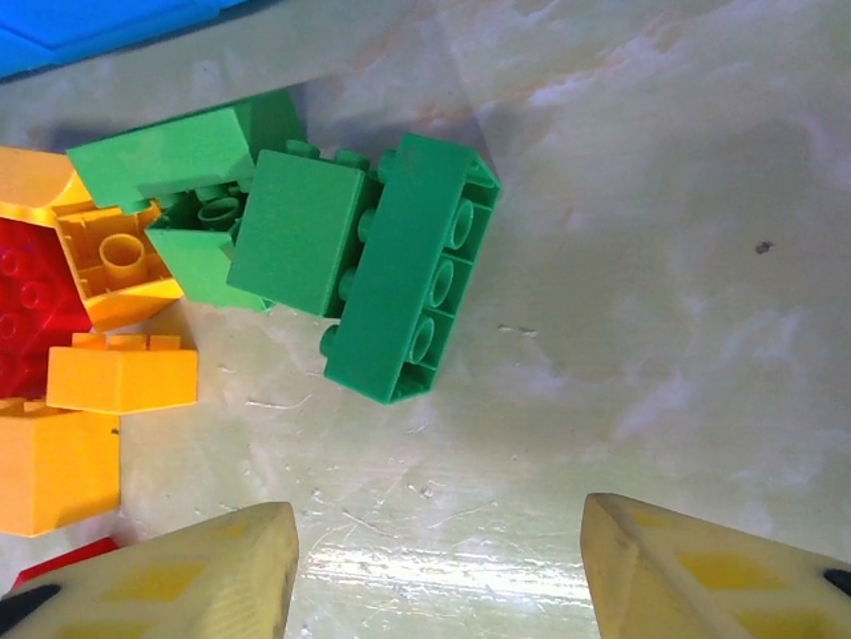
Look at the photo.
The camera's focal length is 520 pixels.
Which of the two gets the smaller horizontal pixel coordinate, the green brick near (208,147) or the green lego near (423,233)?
The green brick.
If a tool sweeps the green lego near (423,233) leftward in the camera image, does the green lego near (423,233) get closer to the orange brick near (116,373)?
Yes.
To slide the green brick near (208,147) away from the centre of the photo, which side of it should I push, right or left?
Right.
